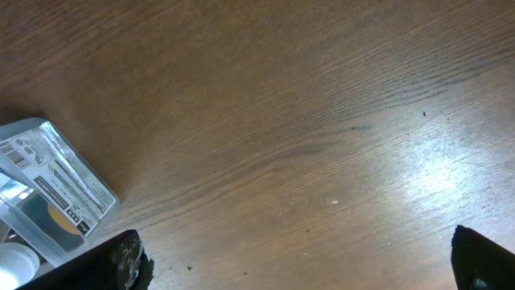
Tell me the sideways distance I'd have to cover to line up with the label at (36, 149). Around 19.5 cm left.
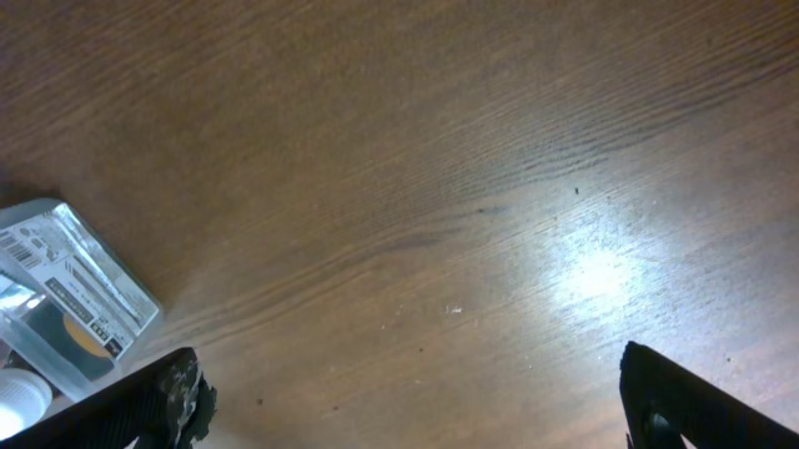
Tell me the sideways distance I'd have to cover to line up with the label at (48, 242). Around 19.9 cm left.
